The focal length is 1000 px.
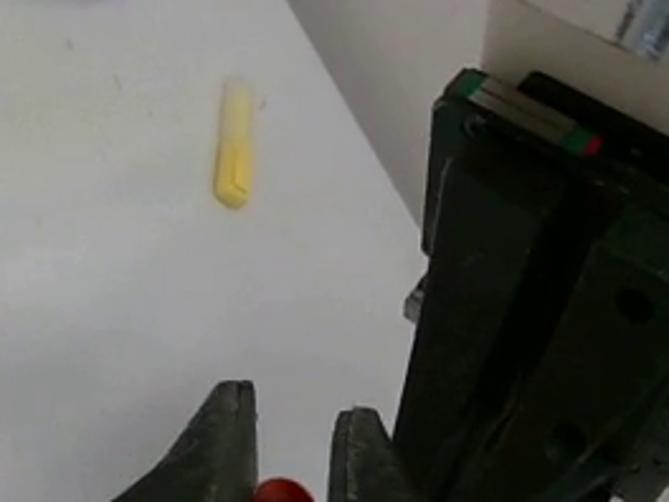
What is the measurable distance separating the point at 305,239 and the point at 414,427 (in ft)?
1.716

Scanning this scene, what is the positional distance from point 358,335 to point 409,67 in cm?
28.9

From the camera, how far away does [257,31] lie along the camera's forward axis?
2.629 ft

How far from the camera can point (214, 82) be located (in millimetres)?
723

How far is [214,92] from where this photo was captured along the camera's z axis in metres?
0.716

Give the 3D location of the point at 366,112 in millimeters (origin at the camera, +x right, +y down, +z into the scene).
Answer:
(29, -125, 921)

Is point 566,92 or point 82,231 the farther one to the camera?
point 82,231

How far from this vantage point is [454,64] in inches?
34.30

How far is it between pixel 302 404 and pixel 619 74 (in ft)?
1.584

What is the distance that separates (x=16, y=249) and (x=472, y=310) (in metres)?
0.374

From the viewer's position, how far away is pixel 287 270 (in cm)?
68.5

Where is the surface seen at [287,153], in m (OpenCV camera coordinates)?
(-0.035, -0.072, 0.754)

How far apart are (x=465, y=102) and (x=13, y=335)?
357mm

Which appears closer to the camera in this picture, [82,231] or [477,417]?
[477,417]

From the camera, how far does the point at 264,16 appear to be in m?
0.823

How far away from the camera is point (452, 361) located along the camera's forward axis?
19.2 cm

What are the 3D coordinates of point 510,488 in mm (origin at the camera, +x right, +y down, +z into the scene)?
(34, 46, 191)

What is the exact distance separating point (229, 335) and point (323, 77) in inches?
12.64

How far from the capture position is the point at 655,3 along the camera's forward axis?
0.411ft

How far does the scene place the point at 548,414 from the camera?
0.605 feet

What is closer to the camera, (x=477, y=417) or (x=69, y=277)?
(x=477, y=417)
